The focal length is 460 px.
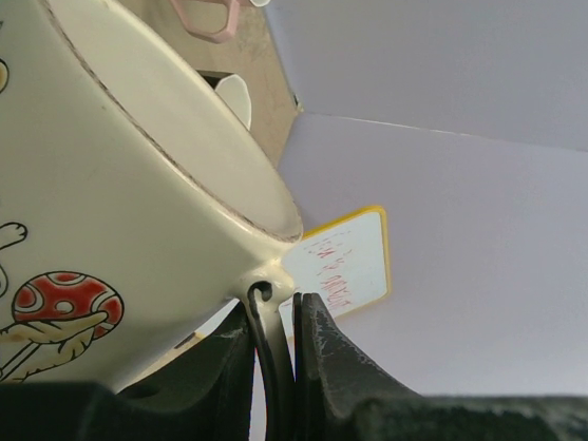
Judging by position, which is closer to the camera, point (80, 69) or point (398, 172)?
point (80, 69)

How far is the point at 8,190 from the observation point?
0.294 ft

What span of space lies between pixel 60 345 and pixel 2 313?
0.041 ft

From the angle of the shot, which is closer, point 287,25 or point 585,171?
point 287,25

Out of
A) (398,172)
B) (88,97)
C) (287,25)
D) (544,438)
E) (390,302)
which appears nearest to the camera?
(544,438)

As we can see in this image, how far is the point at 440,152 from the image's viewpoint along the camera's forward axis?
85.0 centimetres

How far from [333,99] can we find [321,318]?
80.0 cm

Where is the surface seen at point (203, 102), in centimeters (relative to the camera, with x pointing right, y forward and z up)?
(-3.2, 16.3, 4.2)

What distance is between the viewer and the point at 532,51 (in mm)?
621

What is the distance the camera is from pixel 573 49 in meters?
0.598

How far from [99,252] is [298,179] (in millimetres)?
809

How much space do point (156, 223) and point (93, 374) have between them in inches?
1.62

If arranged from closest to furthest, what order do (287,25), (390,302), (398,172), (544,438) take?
(544,438) → (287,25) → (390,302) → (398,172)

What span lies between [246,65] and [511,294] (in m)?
0.549

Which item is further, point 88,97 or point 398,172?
point 398,172

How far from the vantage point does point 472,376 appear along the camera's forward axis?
0.696 m

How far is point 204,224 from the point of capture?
9.3 cm

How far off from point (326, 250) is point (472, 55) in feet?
1.262

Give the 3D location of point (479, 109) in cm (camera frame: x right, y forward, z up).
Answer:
(31.8, 76.7, 19.1)

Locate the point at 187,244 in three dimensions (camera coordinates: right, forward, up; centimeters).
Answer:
(-2.2, 9.4, -0.5)

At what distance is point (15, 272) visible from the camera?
0.302 ft

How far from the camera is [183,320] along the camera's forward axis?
10.4 cm

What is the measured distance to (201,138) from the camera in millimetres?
160
